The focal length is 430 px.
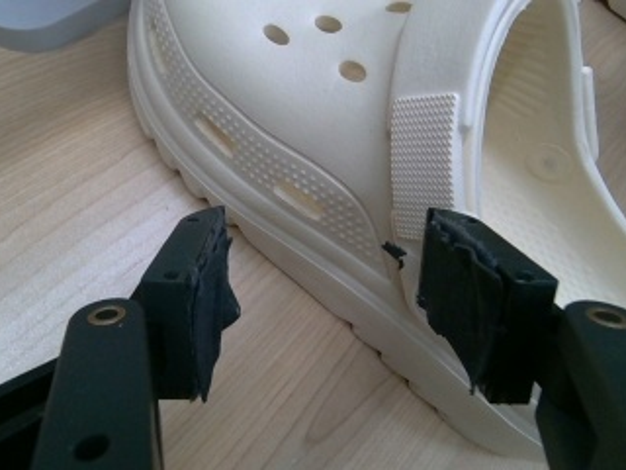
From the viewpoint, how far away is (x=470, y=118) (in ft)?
0.319

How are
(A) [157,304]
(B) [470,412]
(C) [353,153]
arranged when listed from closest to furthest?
(A) [157,304]
(C) [353,153]
(B) [470,412]

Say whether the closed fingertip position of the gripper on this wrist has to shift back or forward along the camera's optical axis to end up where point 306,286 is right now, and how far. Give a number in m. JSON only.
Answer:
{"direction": "forward", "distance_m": 0.053}

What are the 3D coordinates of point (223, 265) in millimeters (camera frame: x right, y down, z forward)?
(-20, 7, 96)

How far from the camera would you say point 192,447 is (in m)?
0.138

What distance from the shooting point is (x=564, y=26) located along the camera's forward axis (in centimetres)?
13.7

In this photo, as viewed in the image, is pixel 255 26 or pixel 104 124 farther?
pixel 104 124

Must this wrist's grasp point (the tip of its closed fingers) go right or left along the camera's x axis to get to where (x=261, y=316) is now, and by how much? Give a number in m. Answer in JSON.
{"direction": "left", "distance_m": 0.022}

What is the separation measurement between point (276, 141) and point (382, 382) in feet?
0.331

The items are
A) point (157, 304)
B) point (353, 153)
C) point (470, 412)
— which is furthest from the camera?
point (470, 412)

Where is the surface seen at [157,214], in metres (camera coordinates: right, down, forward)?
(-0.060, -0.008, 0.161)

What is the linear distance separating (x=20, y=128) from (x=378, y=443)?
0.593ft

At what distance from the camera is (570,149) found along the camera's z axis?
0.516 ft

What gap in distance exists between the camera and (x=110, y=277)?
14.8 centimetres

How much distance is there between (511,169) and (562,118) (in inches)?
0.97

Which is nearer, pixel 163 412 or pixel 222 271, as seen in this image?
pixel 222 271

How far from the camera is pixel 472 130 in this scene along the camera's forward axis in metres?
0.099

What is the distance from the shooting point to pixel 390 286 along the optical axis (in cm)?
13.8

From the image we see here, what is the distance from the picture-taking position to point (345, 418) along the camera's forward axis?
15.8 cm

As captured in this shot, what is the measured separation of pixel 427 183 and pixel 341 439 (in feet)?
0.345

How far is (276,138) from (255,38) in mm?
32

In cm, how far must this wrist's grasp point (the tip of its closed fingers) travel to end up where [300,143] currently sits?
3.4

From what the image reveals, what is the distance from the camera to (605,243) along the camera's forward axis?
6.32 inches

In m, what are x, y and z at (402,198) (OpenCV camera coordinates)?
(0.023, -0.009, 0.112)

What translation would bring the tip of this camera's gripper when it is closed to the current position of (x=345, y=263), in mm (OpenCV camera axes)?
(8, 7, 31)

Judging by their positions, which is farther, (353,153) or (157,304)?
(353,153)

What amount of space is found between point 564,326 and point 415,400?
0.110m
